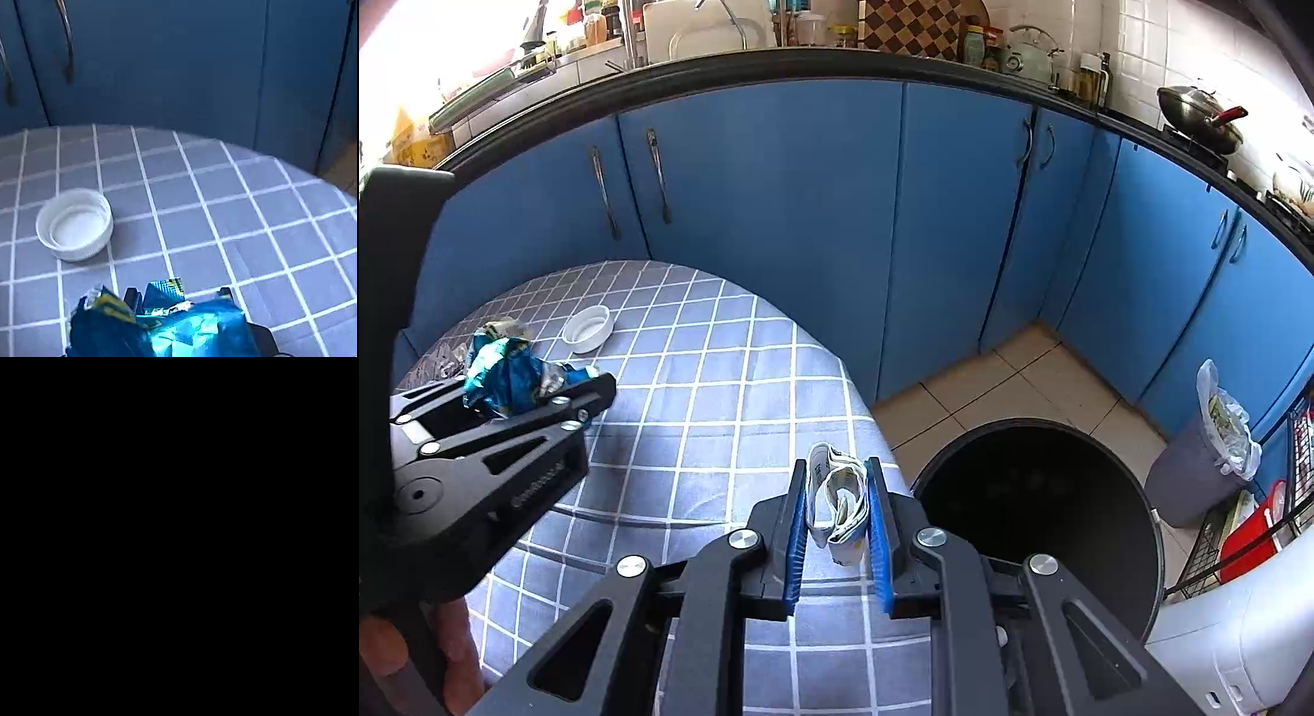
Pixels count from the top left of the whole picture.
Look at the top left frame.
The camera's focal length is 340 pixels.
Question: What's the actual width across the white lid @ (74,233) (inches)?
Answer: 1.6 inches

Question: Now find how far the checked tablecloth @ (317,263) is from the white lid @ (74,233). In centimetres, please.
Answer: 12.3 centimetres

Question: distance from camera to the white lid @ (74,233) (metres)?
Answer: 0.169 metres

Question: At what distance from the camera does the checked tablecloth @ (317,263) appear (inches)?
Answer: 6.2 inches

